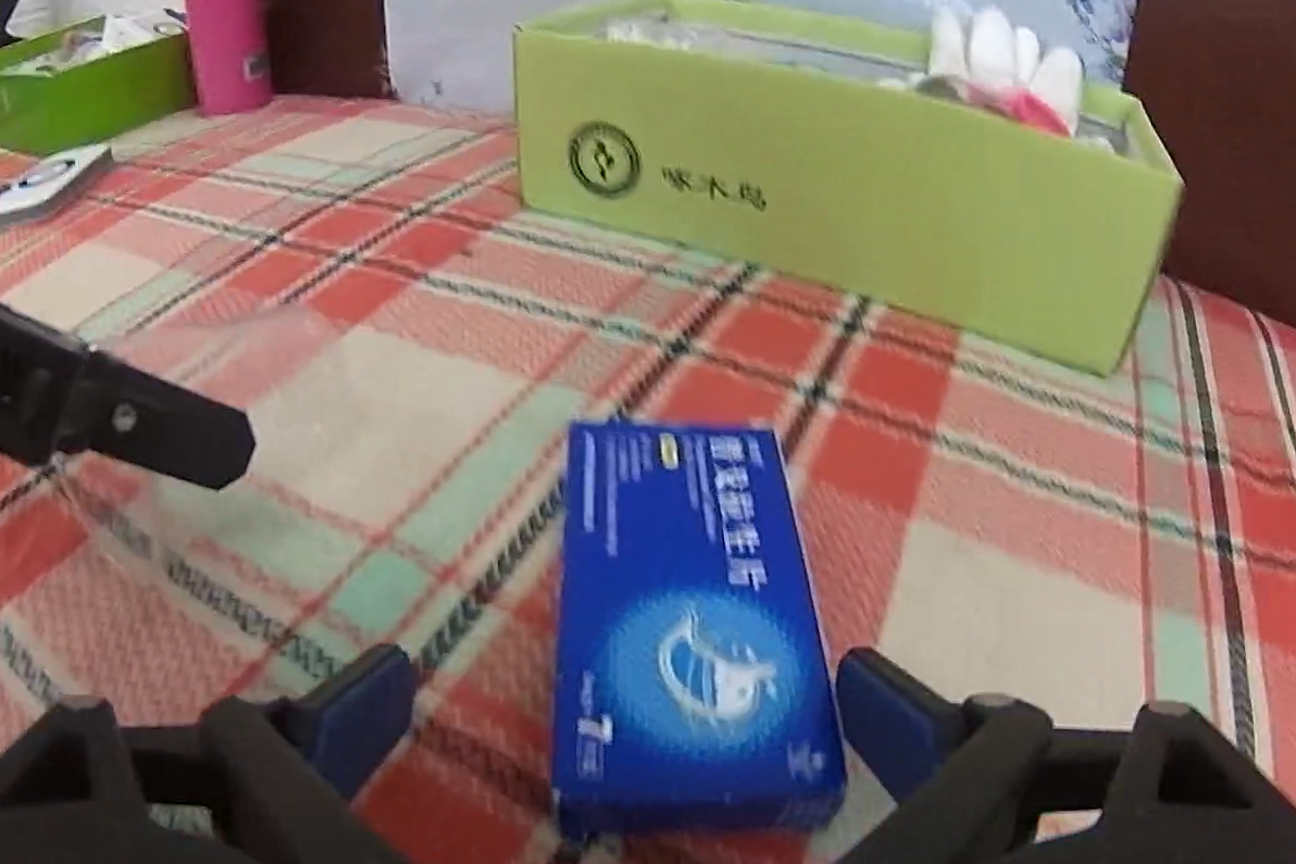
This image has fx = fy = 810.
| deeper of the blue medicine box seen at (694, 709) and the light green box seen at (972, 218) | The light green box |
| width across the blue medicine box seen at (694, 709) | 0.05 m |
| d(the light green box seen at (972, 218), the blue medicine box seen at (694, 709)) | 0.22 m |
